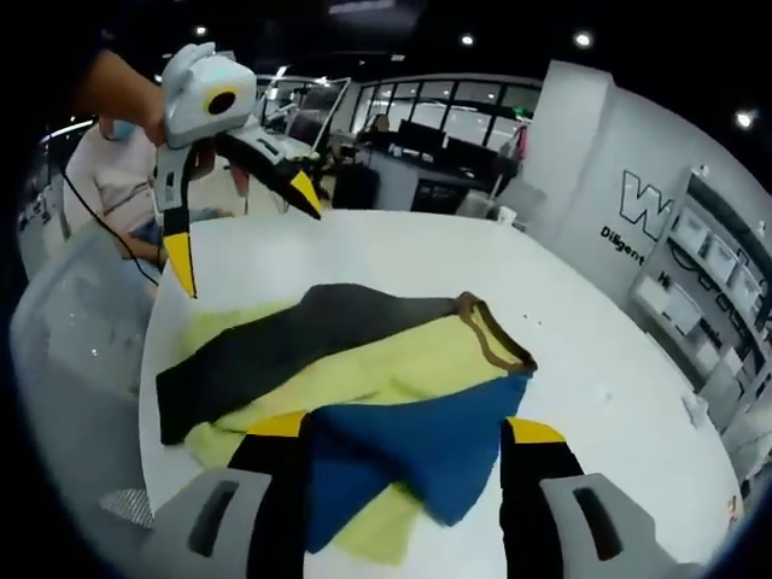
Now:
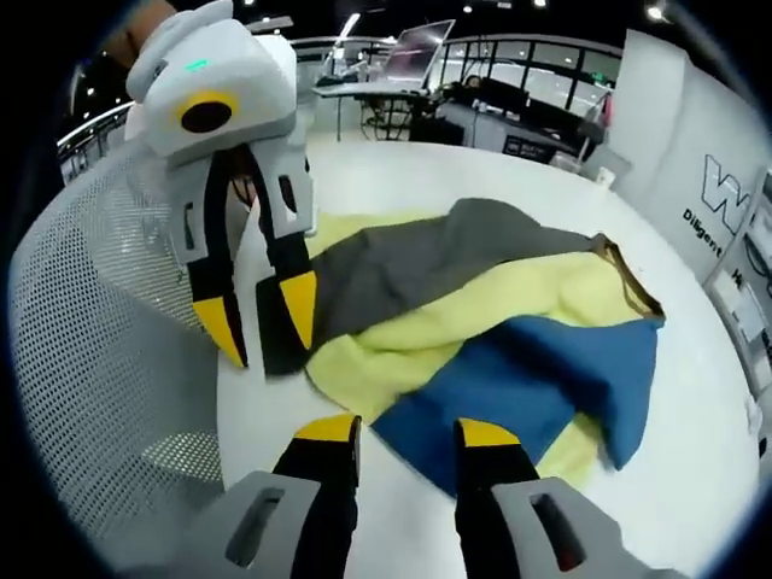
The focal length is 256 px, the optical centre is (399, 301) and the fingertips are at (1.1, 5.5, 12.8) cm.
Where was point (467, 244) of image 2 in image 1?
[308, 335]
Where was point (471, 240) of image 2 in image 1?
[312, 330]
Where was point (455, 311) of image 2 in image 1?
[276, 403]
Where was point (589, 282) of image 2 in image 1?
[428, 355]
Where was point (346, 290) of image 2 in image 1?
[206, 387]
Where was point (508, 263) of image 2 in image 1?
[332, 355]
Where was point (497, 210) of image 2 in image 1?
[348, 294]
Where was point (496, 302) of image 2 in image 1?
[309, 394]
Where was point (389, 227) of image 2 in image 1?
[244, 325]
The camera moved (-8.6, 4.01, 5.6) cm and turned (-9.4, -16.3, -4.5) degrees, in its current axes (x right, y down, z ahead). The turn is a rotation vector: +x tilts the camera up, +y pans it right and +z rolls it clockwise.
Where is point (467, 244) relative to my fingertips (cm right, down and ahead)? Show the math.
Same point in image 1: (308, 335)
Lens distortion: too large to triangulate
Estimated depth ≈ 22.4 cm
Right of the camera ≈ 6.2 cm
Down from the camera ≈ -5.2 cm
From the fingertips = (right, down, depth) - fingertips = (6.2, -5.2, 22.4) - (1.1, 5.5, 12.8) = (5.1, -10.7, 9.6) cm
Between the fingers? no
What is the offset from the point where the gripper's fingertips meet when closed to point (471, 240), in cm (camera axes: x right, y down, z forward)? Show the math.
Same point in image 1: (312, 330)
Lens distortion: too large to triangulate
Estimated depth ≈ 22.7 cm
Right of the camera ≈ 6.6 cm
Down from the camera ≈ -5.7 cm
From the fingertips = (right, down, depth) - fingertips = (6.6, -5.7, 22.7) - (1.1, 5.5, 12.8) = (5.5, -11.2, 9.9) cm
Between the fingers? no
